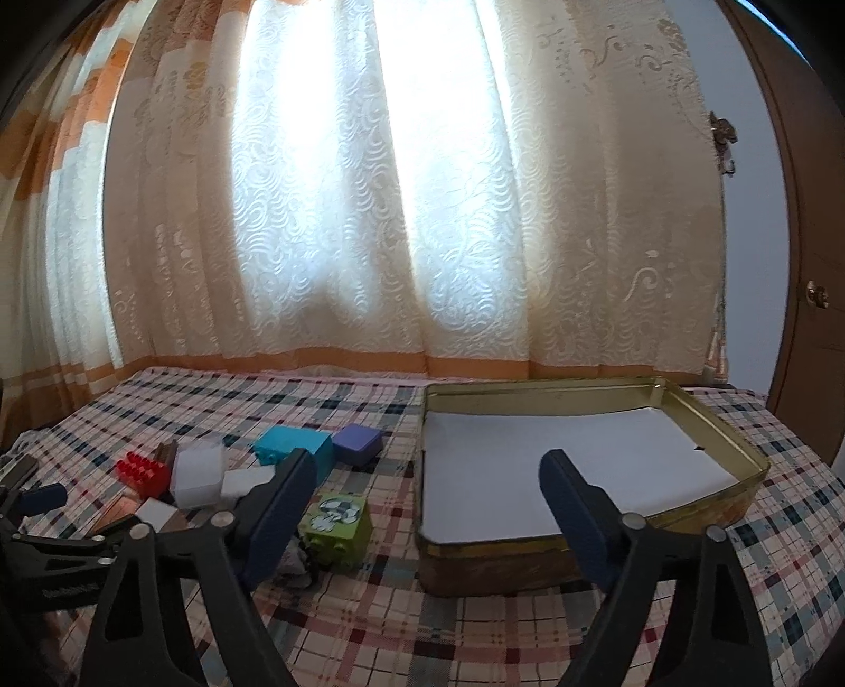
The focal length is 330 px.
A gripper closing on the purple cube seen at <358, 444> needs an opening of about 5 cm.
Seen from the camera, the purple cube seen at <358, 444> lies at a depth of 28 cm.
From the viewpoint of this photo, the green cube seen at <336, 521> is 18 cm away.
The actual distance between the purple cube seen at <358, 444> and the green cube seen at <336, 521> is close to 11 cm.
